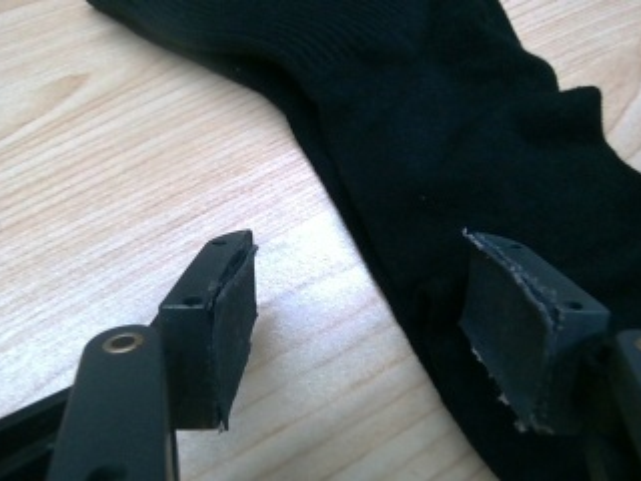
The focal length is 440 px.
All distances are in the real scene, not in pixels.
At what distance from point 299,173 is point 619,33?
0.143m

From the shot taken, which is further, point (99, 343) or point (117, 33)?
point (117, 33)

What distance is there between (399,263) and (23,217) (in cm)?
10.9

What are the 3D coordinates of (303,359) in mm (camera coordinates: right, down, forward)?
(-4, 30, 109)

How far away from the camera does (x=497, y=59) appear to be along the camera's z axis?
0.478 ft

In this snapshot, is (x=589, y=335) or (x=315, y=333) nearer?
(x=589, y=335)

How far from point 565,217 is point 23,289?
0.475 ft

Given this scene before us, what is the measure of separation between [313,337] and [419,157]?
5.7cm

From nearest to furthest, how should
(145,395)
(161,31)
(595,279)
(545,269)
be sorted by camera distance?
(145,395), (545,269), (595,279), (161,31)

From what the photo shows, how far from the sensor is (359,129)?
0.423ft

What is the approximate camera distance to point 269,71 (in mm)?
148

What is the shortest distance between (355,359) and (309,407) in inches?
0.64

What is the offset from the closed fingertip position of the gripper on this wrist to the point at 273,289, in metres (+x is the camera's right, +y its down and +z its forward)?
(-0.022, 0.006, 0.004)

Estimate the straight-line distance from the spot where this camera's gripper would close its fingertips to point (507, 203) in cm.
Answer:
4.4

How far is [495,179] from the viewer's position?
118 millimetres

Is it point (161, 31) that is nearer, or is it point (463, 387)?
point (463, 387)

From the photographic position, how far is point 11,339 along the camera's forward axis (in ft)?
0.359

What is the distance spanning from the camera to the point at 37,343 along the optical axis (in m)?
0.109

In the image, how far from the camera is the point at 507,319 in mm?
79

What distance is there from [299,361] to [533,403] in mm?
55

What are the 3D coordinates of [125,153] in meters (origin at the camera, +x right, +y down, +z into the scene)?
(-0.062, -0.028, 0.138)

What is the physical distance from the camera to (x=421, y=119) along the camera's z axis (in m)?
0.131

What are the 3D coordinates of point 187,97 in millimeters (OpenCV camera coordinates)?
(-46, -50, 150)

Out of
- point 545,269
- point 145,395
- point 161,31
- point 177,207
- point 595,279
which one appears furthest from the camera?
point 161,31

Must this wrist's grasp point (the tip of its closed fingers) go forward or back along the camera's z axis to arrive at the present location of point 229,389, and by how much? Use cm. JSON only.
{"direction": "back", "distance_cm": 3.7}

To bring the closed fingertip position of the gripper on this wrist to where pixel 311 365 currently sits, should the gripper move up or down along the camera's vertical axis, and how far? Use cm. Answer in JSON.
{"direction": "down", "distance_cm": 2.4}

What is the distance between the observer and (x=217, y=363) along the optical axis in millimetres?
71
